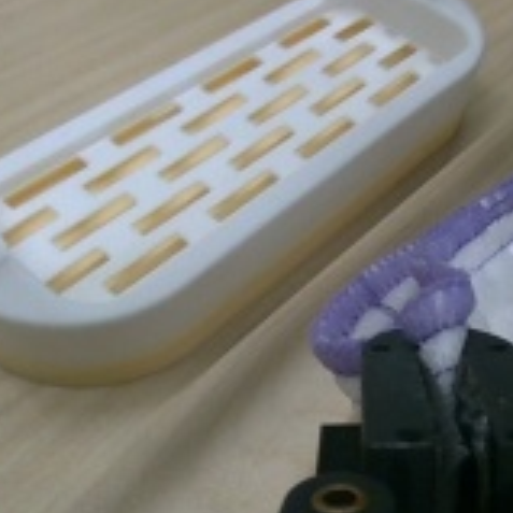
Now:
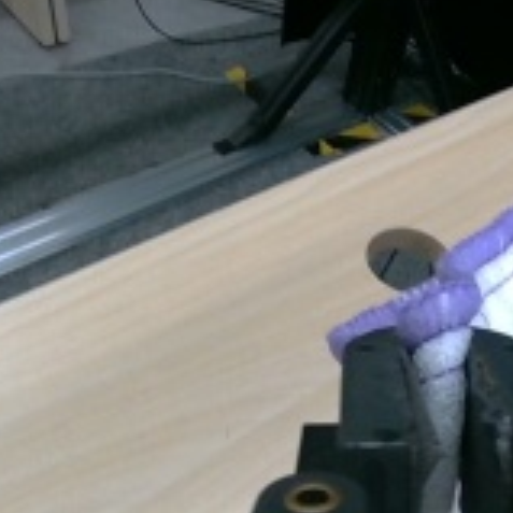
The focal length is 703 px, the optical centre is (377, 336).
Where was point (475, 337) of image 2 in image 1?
moved
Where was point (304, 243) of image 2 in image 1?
out of view
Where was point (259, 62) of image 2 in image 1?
out of view
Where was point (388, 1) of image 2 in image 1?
out of view
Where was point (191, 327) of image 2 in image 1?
out of view
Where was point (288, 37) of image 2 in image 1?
out of view
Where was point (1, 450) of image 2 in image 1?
out of view
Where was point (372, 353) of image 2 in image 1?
on the gripper
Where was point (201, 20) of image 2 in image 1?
out of view
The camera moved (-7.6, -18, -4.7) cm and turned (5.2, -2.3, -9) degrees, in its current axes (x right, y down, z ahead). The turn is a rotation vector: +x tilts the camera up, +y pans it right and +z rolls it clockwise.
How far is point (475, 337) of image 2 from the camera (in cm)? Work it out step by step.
In image 1: it moved, so can't triangulate
Depth ≈ 10.7 cm
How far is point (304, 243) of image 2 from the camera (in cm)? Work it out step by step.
In image 1: out of view, so can't triangulate
Depth ≈ 37.6 cm
